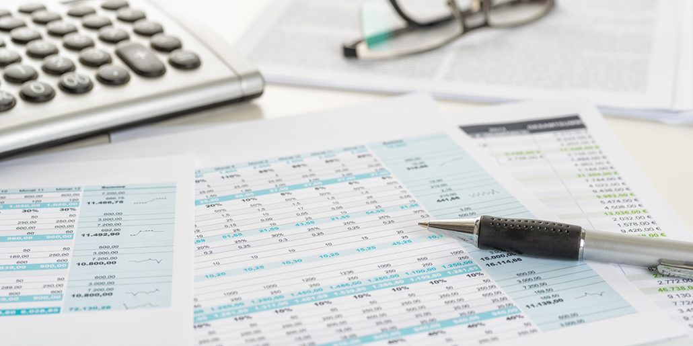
Operator: Give me the range from the camera to point <5, 254>. In centimeters, please. Just the number.
Robot: 38.6
Operator: Point <101, 182> is how far from the camera (centimeters)? Just the number.
Robot: 42.3
Operator: Tell me the distance between the camera and the black rubber pen grip at <531, 236>. In centimeters, please. Just the number.
Robot: 38.1
Operator: what is distance of the black rubber key at <140, 60> to the camera
In centimeters, please. Just the number.
Robot: 46.4
Operator: Can you tell if point <476, 176> is more than 100 centimetres away from the camera? True or false?
Robot: False
Operator: is point <529, 107> further away than 30 centimetres from cam
True or false?
Robot: True
